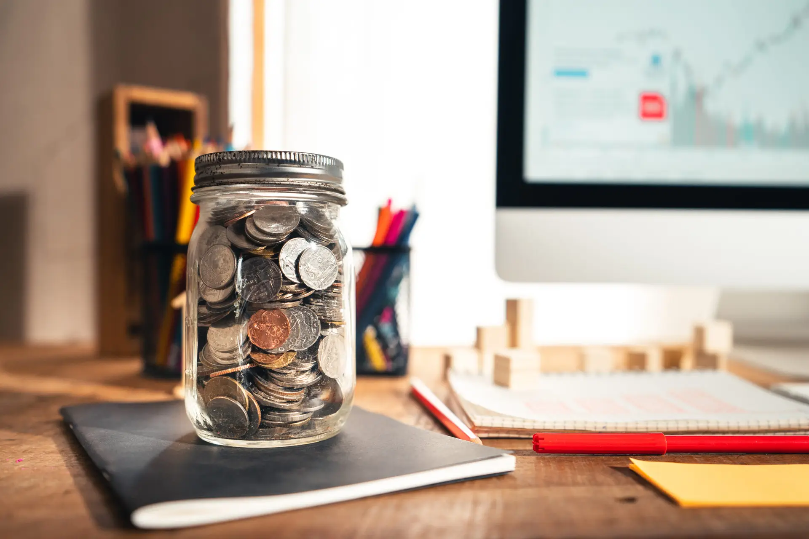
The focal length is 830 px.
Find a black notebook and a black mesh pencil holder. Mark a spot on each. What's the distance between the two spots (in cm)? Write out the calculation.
Black notebook: at (261, 475), depth: about 34.1 cm
Black mesh pencil holder: at (383, 310), depth: about 62.6 cm
Offset across the image: about 6.8 cm
Depth offset = 62.6 - 34.1 = 28.5 cm
Straight-line distance = sqrt(offset across the image^2 + depth offset^2) = sqrt(6.8^2 + 28.5^2) = 29.3 cm
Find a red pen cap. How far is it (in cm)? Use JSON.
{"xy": [600, 442], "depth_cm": 39.1}
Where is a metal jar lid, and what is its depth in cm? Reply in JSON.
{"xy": [273, 171], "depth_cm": 38.7}
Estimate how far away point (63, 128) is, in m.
0.882
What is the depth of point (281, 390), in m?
0.382
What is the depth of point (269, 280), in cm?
38.6
